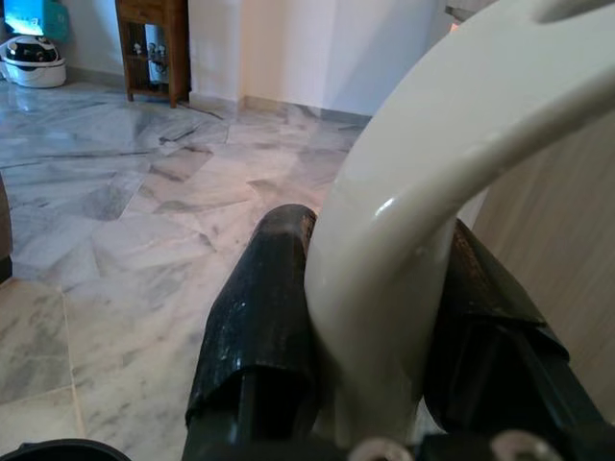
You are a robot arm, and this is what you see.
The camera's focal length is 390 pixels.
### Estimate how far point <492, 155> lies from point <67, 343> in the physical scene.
1138 millimeters

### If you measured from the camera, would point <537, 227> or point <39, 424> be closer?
point <537, 227>

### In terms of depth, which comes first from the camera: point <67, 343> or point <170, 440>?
point <170, 440>

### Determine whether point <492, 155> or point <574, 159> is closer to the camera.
point <492, 155>

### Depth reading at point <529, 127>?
59 millimeters

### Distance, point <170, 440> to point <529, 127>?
931 millimeters

